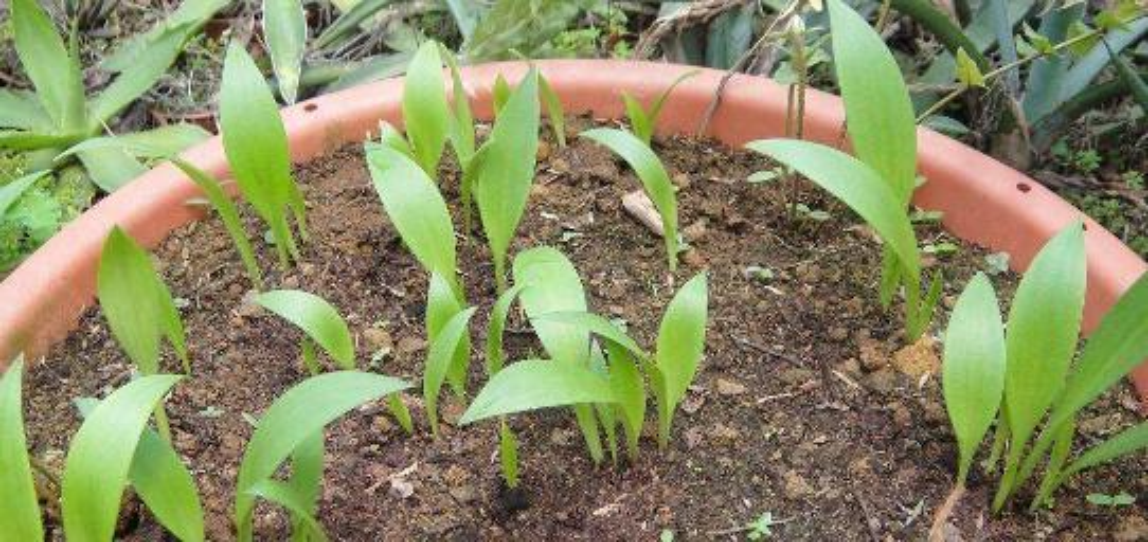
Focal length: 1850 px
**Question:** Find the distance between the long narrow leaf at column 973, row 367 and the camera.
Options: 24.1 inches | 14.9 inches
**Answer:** 24.1 inches

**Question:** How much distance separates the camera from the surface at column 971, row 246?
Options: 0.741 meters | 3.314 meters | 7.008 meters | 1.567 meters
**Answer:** 0.741 meters

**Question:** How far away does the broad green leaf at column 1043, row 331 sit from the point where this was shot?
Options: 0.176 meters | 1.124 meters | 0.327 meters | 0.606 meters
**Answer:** 0.606 meters

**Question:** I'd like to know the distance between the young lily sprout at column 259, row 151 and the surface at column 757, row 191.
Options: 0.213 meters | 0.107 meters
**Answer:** 0.213 meters

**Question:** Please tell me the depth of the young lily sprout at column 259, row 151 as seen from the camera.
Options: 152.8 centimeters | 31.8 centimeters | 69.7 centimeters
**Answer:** 69.7 centimeters

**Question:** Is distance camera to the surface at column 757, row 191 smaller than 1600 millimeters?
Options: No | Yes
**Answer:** Yes

